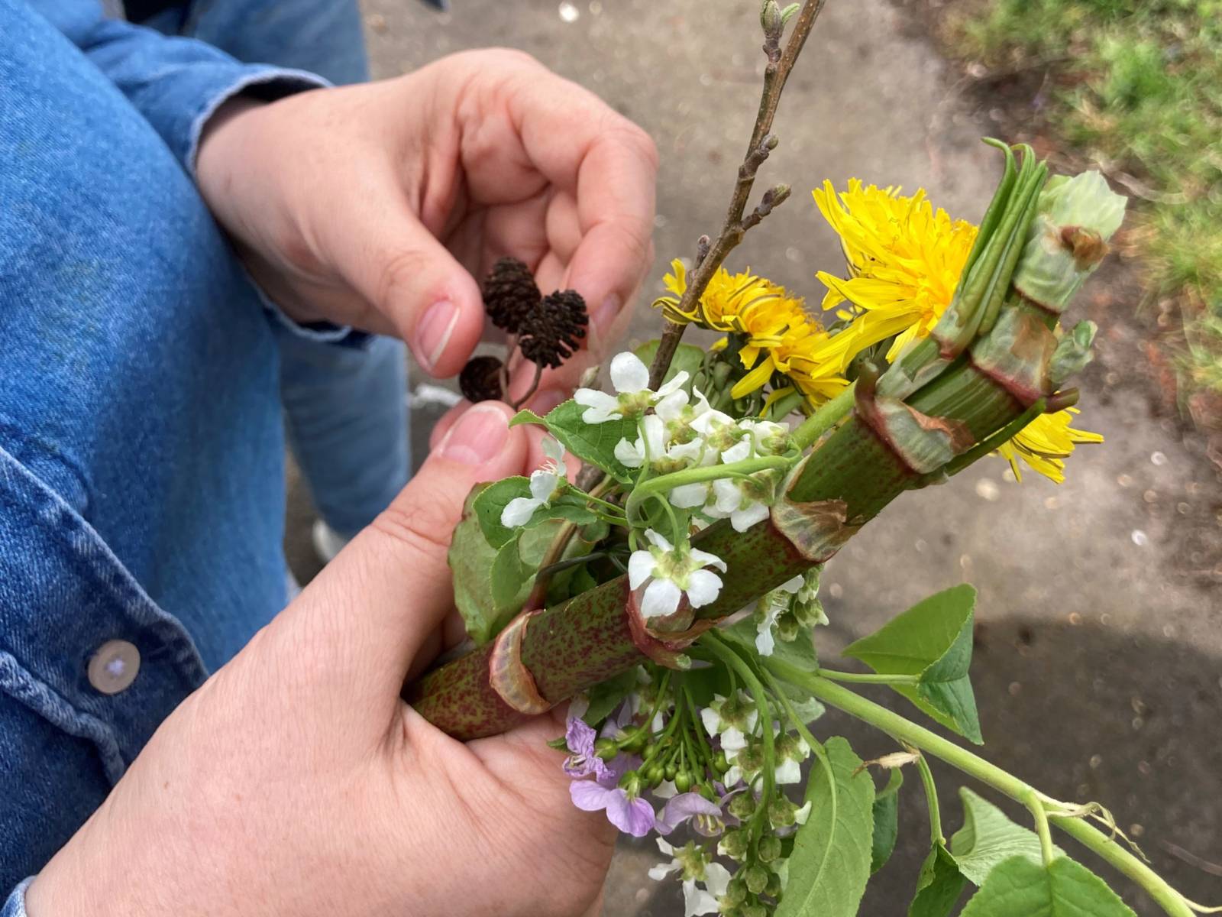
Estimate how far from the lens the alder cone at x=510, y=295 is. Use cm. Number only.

22.2

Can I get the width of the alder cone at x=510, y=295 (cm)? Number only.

1.1

